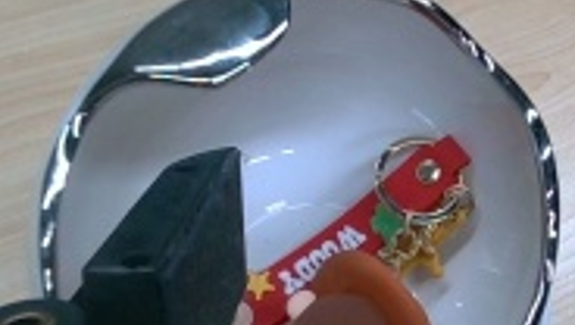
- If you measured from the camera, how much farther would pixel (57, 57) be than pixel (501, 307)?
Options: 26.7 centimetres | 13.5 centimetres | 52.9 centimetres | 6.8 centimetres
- 13.5 centimetres
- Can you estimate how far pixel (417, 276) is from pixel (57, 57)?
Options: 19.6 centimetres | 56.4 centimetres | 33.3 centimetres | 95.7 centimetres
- 19.6 centimetres
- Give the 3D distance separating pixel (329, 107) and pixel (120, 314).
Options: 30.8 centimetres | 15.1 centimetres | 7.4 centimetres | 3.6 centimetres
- 15.1 centimetres
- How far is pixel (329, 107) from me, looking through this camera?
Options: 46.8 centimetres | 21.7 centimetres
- 21.7 centimetres
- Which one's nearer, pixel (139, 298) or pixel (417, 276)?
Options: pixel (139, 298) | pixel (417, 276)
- pixel (139, 298)
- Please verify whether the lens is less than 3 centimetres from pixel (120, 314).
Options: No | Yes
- No
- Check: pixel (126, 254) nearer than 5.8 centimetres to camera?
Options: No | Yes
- No
